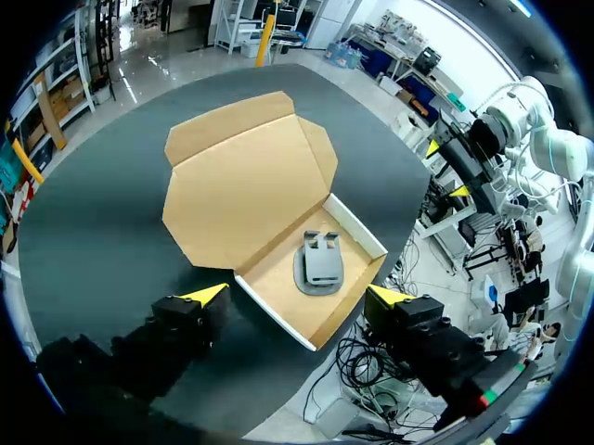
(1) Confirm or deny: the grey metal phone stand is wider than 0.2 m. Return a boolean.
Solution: false
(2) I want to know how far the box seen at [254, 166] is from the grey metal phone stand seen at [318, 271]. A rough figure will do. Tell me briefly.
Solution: 0.17 m
